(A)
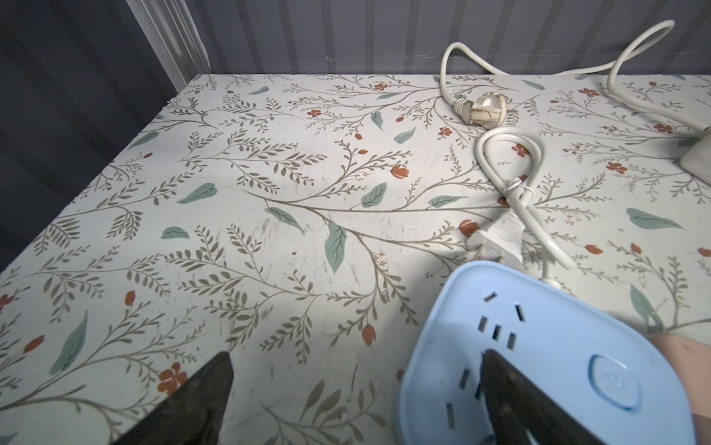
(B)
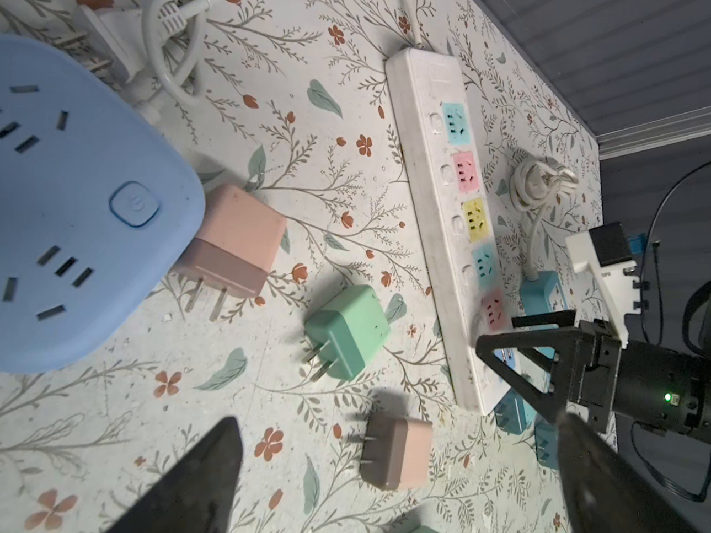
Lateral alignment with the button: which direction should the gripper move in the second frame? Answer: left
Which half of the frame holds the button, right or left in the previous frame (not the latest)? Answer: right
